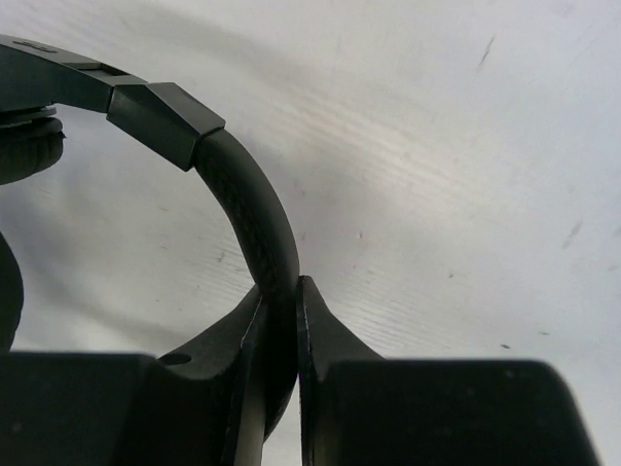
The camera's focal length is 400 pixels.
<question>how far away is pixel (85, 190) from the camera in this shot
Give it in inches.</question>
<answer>8.6 inches</answer>
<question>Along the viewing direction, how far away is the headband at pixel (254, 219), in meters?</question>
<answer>0.108 meters</answer>
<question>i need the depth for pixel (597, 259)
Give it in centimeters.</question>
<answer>21.4 centimeters</answer>
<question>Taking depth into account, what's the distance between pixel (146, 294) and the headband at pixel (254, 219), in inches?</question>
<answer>5.8 inches</answer>
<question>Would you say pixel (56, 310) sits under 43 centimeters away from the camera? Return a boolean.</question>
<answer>true</answer>
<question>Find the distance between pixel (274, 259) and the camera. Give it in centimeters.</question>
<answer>11.1 centimeters</answer>
